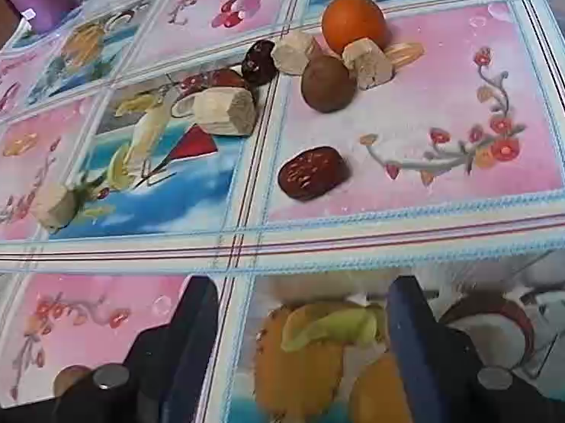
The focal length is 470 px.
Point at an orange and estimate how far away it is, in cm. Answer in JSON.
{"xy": [349, 19], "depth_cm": 22.2}
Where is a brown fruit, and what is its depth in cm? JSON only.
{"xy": [328, 88], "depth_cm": 21.3}
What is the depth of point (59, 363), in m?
0.19
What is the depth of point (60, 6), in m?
0.51
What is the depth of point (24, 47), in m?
0.51
